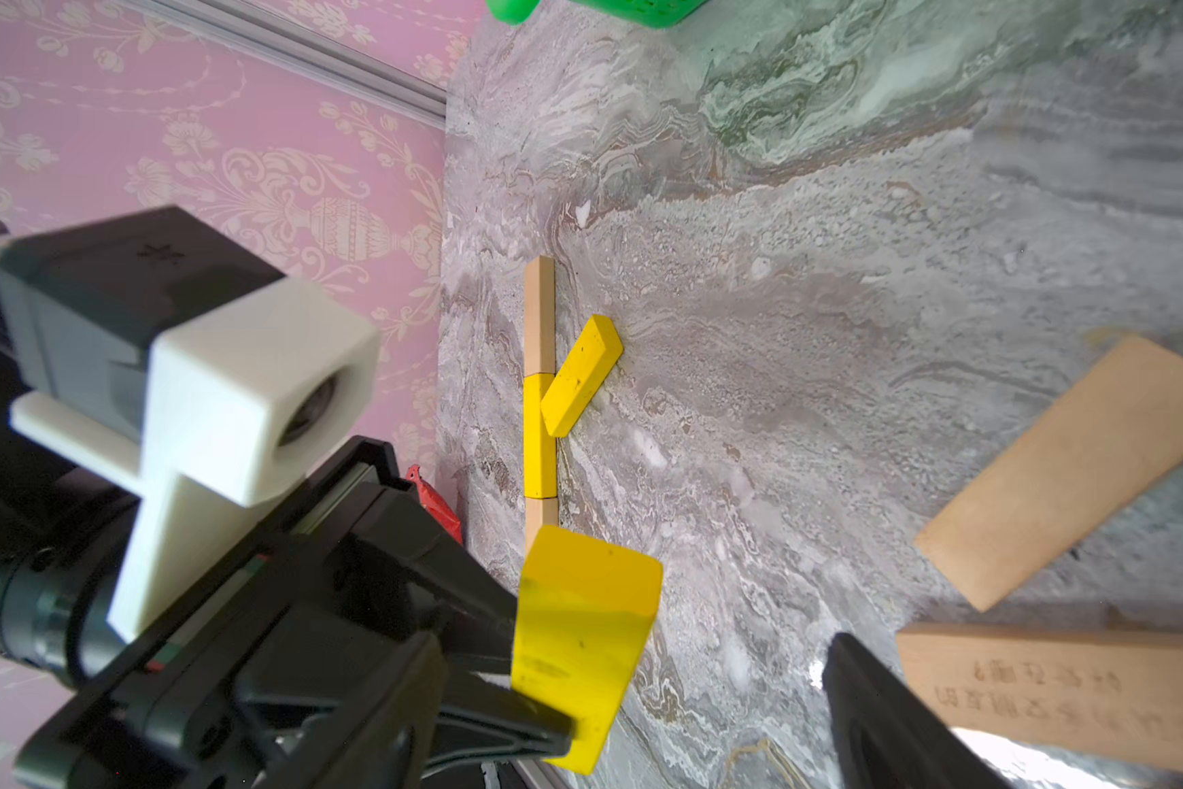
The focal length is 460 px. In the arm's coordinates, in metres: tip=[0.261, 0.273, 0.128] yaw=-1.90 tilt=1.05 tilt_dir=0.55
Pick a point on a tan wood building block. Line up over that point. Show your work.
Tan wood building block: at (1145, 406)
Where the gripper would land: (646, 656)
Error right in the picture ≈ 0.067 m
Error up in the picture ≈ 0.052 m
Picture right, in the arm's axes = (cos(yaw), sin(yaw)) = (cos(-1.90), sin(-1.90)) = (-0.323, -0.946)
Picture up, in the arm's axes = (-sin(yaw), cos(yaw)) = (0.946, -0.323)
Move = error right × picture right + error up × picture up = 0.067 × (-0.323, -0.946) + 0.052 × (0.946, -0.323) = (0.028, -0.080) m
Target = tip + move = (0.261, 0.273) + (0.028, -0.080) = (0.289, 0.193) m
Distance to move = √(0.028² + (-0.080)²) = 0.085 m
Lined up to begin with (within 0.02 m)? 0.085 ≥ 0.02, so no
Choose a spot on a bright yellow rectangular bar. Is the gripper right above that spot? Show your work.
Bright yellow rectangular bar: at (592, 585)
Where the gripper would land: (646, 656)
Error right in the picture ≈ -0.005 m
Error up in the picture ≈ 0.014 m
Picture right, in the arm's axes = (cos(yaw), sin(yaw)) = (cos(-1.90), sin(-1.90)) = (-0.323, -0.946)
Picture up, in the arm's axes = (-sin(yaw), cos(yaw)) = (0.946, -0.323)
Move = error right × picture right + error up × picture up = -0.005 × (-0.323, -0.946) + 0.014 × (0.946, -0.323) = (0.015, 0.000) m
Target = tip + move = (0.261, 0.273) + (0.015, 0.000) = (0.276, 0.273) m
Distance to move = √(0.015² + 0.000²) = 0.015 m
Lined up (within 0.02 m)? 0.015 < 0.02, so yes
